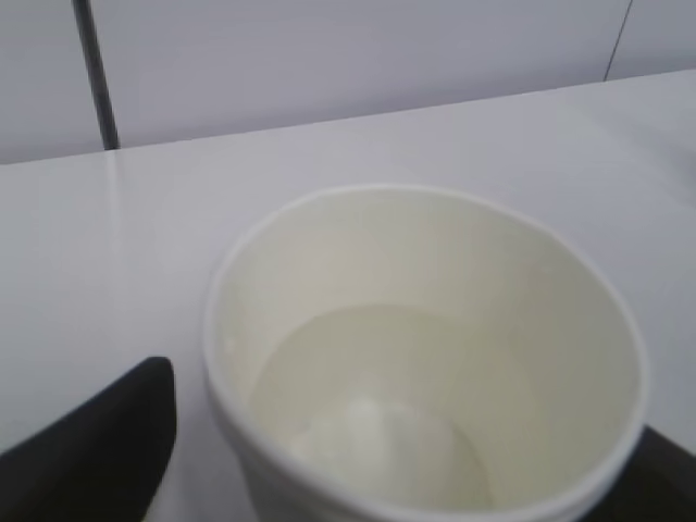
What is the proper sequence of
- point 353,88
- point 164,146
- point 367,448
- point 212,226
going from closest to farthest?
point 367,448 → point 212,226 → point 164,146 → point 353,88

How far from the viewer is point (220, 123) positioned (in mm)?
325

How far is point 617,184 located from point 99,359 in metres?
0.273

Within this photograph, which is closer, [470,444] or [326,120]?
[470,444]

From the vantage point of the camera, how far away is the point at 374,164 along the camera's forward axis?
11.89 inches

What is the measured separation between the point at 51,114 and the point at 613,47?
0.411m

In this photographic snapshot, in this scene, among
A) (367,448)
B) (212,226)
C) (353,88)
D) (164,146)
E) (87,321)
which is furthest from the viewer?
(353,88)

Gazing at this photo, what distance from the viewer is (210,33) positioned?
0.293m

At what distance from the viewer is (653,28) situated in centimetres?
44.3

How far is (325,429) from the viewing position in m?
0.162

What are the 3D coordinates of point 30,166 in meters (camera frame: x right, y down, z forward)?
(-0.162, -0.039, 0.276)

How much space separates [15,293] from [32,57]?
129 millimetres

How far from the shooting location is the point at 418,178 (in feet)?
0.958

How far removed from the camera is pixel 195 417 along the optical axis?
166mm

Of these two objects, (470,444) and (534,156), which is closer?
(470,444)

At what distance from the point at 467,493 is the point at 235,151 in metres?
0.218

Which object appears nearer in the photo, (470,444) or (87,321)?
(470,444)

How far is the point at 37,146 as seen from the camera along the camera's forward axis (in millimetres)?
288

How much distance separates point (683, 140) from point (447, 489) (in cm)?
31.1

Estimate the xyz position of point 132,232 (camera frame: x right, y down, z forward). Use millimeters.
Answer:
(-96, -5, 238)

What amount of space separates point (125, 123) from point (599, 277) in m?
0.255

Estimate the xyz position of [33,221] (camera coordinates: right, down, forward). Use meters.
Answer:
(-0.139, -0.010, 0.239)

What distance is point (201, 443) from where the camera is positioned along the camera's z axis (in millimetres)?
159
